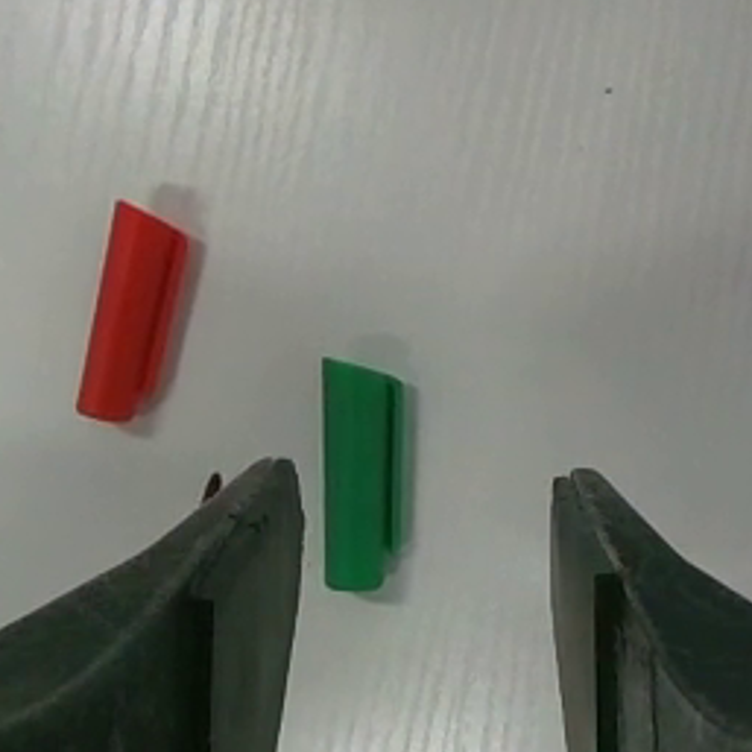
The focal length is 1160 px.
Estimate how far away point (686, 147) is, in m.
0.202
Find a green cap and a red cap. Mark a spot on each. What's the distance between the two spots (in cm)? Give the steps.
Green cap: at (358, 475), depth ~ 20.6 cm
Red cap: at (130, 311), depth ~ 21.8 cm
Offset in the image plane ~ 5.3 cm
Depth offset = 21.8 - 20.6 = 1.2 cm
Total distance = sqrt(offset in the image plane**2 + depth offset**2) = sqrt(5.3**2 + 1.2**2) = 5.4 cm
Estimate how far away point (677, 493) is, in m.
0.201
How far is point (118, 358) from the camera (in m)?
0.219
